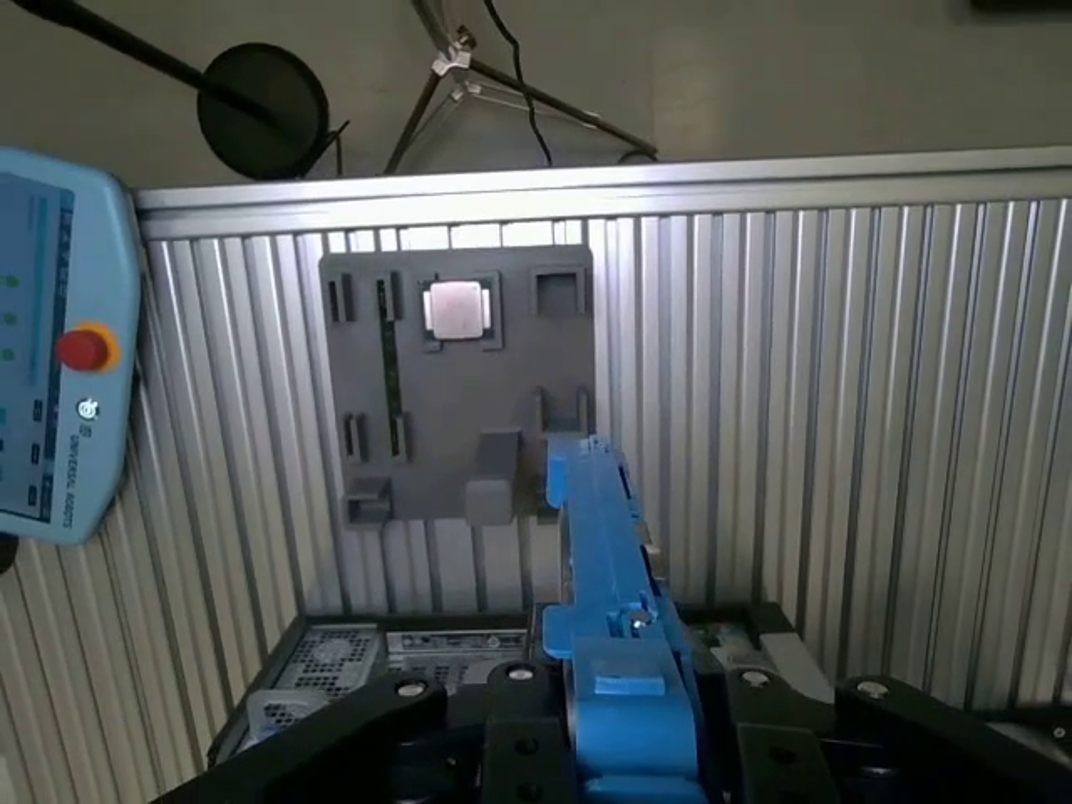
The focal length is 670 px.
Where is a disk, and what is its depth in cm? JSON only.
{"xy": [602, 555], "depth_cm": 16.9}
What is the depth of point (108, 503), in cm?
51.1
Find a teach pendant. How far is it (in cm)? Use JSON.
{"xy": [51, 352], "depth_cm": 47.1}
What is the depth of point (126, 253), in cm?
45.8
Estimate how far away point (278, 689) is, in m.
0.441
